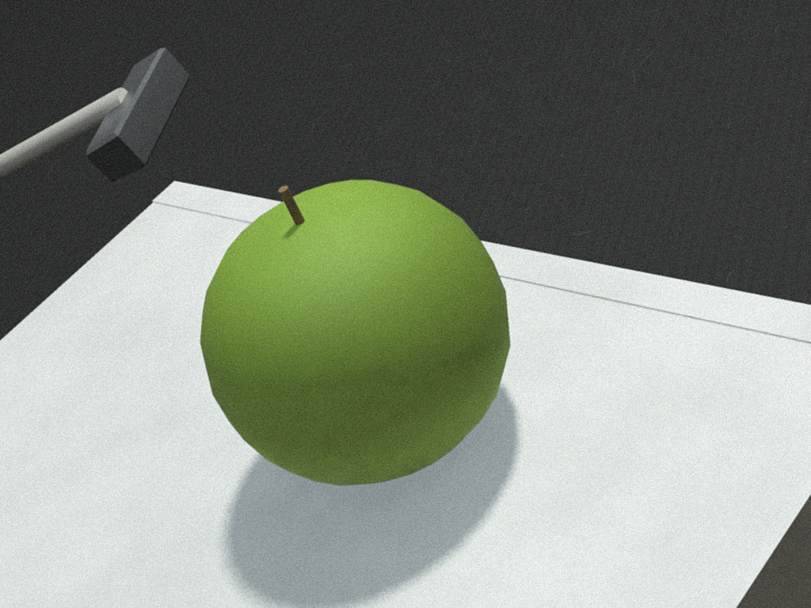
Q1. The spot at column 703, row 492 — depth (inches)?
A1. approx. 13.2 in

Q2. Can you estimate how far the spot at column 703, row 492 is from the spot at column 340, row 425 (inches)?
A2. approx. 3.4 in

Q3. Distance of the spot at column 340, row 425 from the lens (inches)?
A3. approx. 13.3 in

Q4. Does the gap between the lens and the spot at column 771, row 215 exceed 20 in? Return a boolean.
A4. true

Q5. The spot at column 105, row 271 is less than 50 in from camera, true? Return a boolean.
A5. true

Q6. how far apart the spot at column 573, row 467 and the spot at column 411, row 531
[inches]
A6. approx. 1.7 in

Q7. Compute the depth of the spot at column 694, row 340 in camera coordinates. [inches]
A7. approx. 14.8 in

